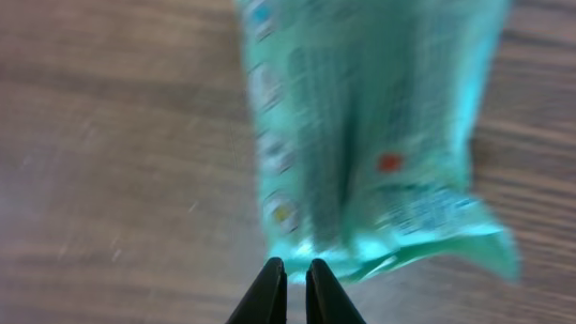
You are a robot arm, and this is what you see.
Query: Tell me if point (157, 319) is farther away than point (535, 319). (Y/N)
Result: Y
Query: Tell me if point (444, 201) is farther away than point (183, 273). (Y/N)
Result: N
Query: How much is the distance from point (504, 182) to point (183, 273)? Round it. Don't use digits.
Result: fourteen centimetres
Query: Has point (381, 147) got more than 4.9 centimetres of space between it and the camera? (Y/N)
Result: Y
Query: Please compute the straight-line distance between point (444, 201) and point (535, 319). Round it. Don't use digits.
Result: seven centimetres
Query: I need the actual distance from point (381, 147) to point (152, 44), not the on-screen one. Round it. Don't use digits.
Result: nine centimetres
